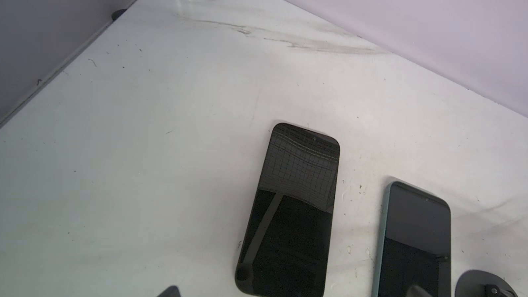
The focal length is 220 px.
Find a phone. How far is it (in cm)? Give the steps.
Pixel: (282, 262)
Edges: (253, 205), (331, 221)
Apparent size = √((331 - 253)² + (221 - 205)²) = 80 px
Physical size ≈ 7.2 cm
Distance = focal length × physical size / apparent size = 220 × 7.2 / 80 = 19.8 cm
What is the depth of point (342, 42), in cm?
31.1
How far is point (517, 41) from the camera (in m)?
0.307
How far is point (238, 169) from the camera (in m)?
0.208
